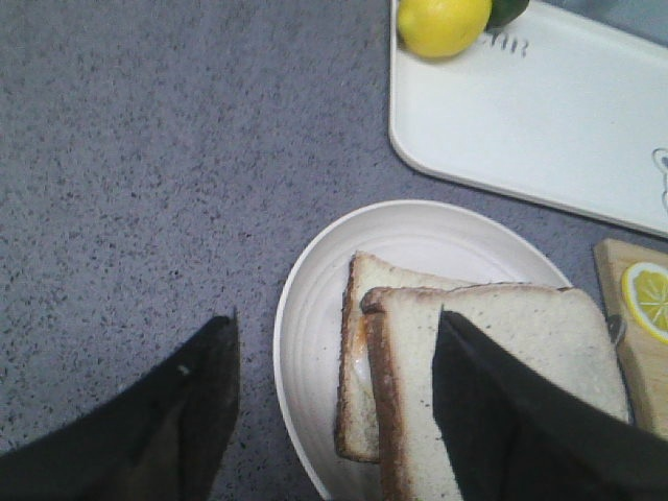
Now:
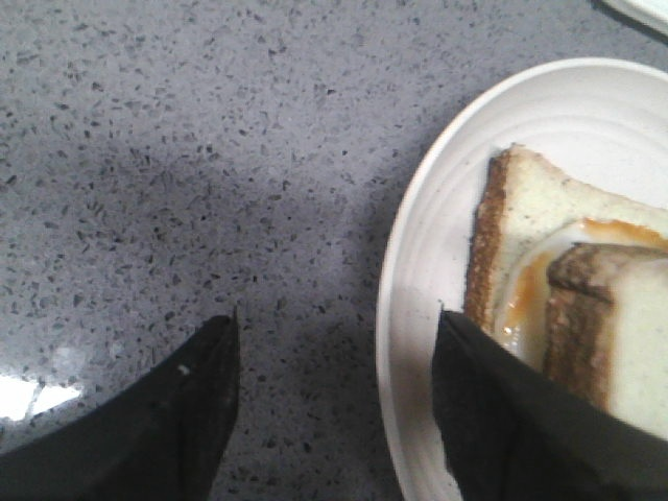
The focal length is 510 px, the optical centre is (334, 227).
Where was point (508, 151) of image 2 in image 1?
[354, 255]
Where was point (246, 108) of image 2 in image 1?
[199, 248]
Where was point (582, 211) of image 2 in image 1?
[404, 284]
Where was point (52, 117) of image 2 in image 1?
[90, 263]
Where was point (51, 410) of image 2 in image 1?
hidden
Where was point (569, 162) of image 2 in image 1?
[404, 261]
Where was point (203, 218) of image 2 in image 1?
[174, 310]
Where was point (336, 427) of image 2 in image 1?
[261, 430]
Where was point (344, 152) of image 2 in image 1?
[259, 268]
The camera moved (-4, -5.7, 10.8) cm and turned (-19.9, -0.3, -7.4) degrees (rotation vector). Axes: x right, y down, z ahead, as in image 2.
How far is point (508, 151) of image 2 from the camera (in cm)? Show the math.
In image 1: (354, 255)
Lens distortion: small
Without the rotation = (354, 255) rotated by (19.9, 0.3, 7.4) degrees = (366, 77)
Shift in x = 366 - 508 = -142 px
Pixels from centre = 366 - 334 = 32 px
Depth = (focal length × move right - pixels from centre × move ahead) / shift = (510 × (-4) - 32 × 10.8) / (-142) = (-2040 - 345.6) / (-142) = -2385.6 / (-142) = 16.8 cm
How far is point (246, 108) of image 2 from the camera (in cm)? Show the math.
In image 1: (199, 248)
Lens distortion: small
Without the rotation = (199, 248) rotated by (19.9, 0.3, 7.4) degrees = (205, 47)
Shift in y = 47 - 108 = -61 px
Pixels from centre = 47 - 227 = -180 px
Depth = (focal length × move down - pixels from centre × move ahead) / shift = (510 × (-5.7) - (-180) × 10.8) / (-61) = (-2907 - (-1944)) / (-61) = -963 / (-61) = 15.8 cm
